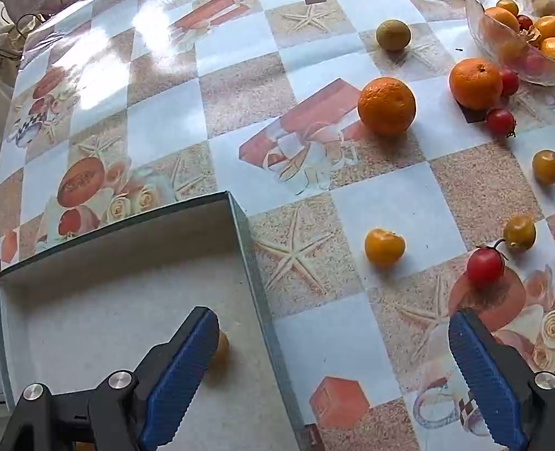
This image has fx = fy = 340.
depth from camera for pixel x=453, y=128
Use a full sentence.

Pixel x=453, y=128 sits 199mm from the camera.

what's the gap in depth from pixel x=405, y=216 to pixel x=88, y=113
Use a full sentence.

The depth gap between pixel x=405, y=216 and the farther pixel x=88, y=113 is 73mm.

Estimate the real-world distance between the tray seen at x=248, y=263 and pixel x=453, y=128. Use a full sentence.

The vector from the tray seen at x=248, y=263 to pixel x=453, y=128 has a length of 160mm.

